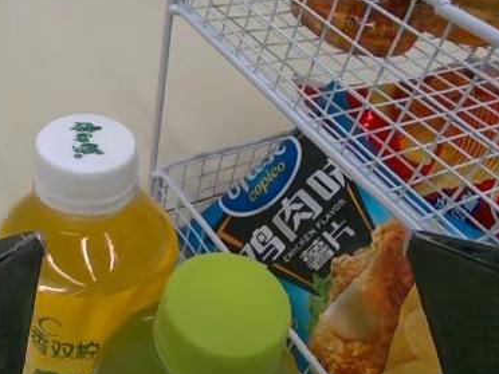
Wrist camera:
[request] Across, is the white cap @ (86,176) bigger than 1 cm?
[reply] yes
